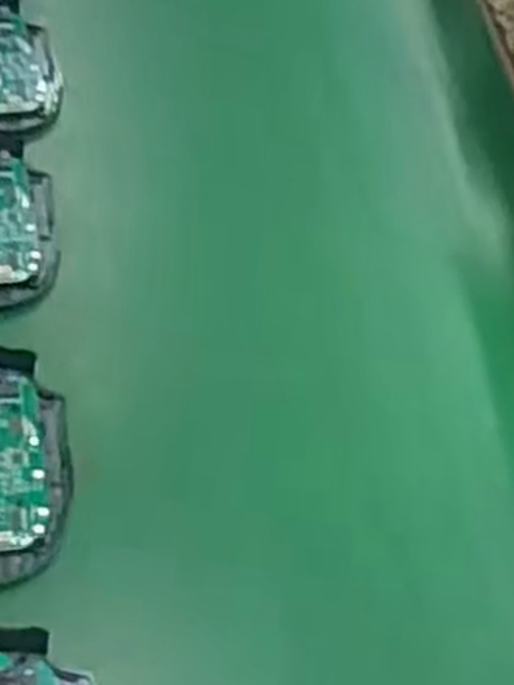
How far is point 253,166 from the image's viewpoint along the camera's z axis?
2.234ft

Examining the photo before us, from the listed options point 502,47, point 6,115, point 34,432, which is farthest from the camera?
point 502,47

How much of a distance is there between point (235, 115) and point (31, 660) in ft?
1.310

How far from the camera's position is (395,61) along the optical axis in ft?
2.489

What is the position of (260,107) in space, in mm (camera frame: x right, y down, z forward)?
(3, -151, 718)

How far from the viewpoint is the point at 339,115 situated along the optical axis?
71.9 centimetres

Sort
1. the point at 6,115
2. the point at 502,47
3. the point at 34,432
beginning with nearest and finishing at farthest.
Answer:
the point at 34,432, the point at 6,115, the point at 502,47

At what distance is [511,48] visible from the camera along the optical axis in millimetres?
782

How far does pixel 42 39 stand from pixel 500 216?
0.310m

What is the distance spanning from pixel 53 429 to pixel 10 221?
0.137 meters

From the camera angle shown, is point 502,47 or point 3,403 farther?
point 502,47

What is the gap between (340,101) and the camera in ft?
2.391

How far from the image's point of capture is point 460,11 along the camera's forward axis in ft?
2.662

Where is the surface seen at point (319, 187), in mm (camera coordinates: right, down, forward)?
(38, -94, 670)

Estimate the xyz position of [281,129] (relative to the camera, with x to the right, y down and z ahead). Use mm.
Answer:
(16, -135, 705)

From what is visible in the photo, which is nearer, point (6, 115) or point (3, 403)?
point (3, 403)

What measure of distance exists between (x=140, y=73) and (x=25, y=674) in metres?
0.431

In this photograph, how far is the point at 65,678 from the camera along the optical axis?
1.423ft

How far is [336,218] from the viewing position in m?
0.649

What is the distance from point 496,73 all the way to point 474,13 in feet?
0.249

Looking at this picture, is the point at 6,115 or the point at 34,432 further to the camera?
the point at 6,115

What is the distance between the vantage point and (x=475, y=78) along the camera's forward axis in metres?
0.758

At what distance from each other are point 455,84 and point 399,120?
0.198ft
